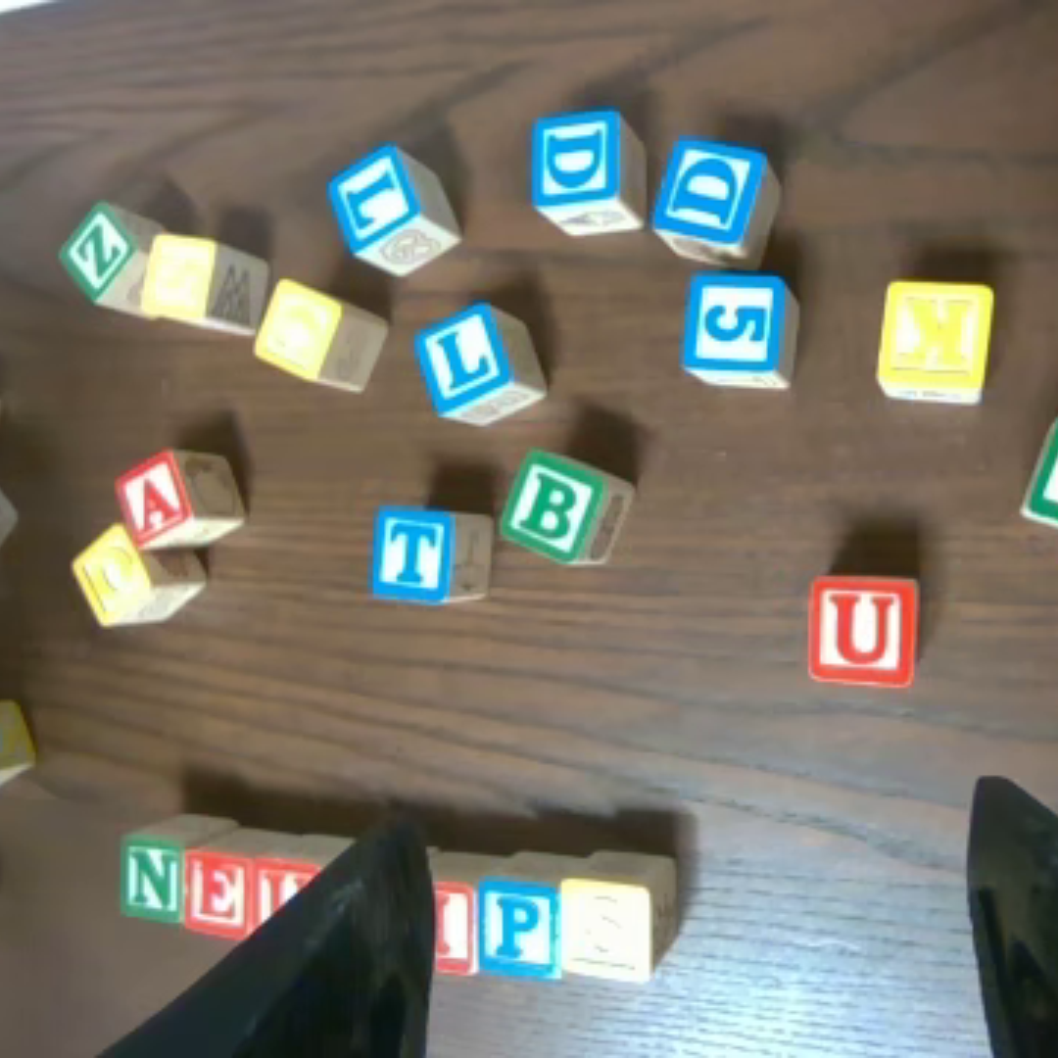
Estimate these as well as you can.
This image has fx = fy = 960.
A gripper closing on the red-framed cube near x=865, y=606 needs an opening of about 3 cm.
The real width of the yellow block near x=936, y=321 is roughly 3 cm.
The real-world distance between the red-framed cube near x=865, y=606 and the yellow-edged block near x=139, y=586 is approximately 27 cm.
